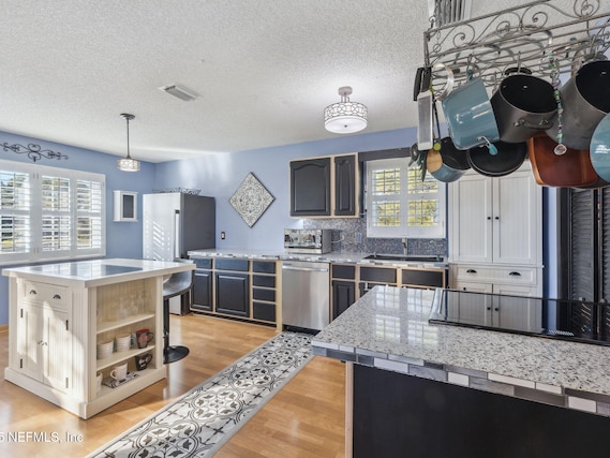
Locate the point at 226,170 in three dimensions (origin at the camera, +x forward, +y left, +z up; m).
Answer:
(4.94, 1.25, 0.94)

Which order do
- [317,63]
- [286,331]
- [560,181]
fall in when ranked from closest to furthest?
[560,181]
[317,63]
[286,331]

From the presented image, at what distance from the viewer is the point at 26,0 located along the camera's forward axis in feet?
5.26

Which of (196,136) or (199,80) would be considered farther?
(196,136)

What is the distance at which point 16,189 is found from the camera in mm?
3816

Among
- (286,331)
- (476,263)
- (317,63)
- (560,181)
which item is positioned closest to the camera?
(560,181)

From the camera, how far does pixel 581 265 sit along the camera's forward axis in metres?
2.09

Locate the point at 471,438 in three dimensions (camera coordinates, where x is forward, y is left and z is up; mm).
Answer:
(918, -497, -625)

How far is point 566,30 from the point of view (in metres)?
1.89

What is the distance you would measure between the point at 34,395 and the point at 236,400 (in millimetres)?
1493

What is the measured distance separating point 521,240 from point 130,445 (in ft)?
10.8

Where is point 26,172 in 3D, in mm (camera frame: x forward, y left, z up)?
(3894, 3492, 714)

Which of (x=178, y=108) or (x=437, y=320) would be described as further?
(x=178, y=108)

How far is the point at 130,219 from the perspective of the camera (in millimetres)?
5009

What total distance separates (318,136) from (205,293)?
2.63 metres

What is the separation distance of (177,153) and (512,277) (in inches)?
186

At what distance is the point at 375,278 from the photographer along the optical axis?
324 cm

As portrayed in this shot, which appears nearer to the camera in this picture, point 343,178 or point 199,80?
point 199,80

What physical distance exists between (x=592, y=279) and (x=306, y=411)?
6.50 ft

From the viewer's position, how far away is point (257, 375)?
102 inches

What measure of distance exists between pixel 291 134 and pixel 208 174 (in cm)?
186

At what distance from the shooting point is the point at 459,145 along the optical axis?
3.51ft

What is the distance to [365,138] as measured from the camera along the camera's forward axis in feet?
12.9
